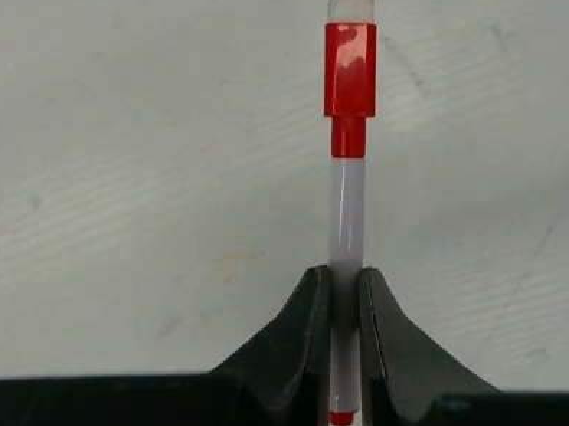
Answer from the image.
(1) I need to know which of the point at (399, 325) and the thin white pen @ (342, 212) is farther from the camera. Answer in JSON.
Solution: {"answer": "thin white pen @ (342, 212)"}
(2) Determine whether the point at (84, 289) is located at a distance greater than 12 cm from the camera. Answer in JSON.
Solution: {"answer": true}
(3) Tell me how far into the scene the point at (55, 9) sits, measured from the camera. Give it in centimetres. Answer in JSON.
Solution: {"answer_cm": 23.6}
(4) am i right that the point at (346, 94) is further from camera than the point at (75, 87)
Answer in JSON.
Solution: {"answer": false}
(5) Give the depth of the point at (308, 161) relative to the camera. Give it in centimetres. Answer in JSON.
Solution: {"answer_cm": 22.5}
(6) Camera-to-point at (182, 219) range, in centimetres? Answer in JSON.
Solution: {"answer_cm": 23.5}
(7) how far the point at (399, 325) from the thin white pen @ (342, 212)
Give it in centimetres. Answer in JSON.
Solution: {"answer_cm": 4.7}
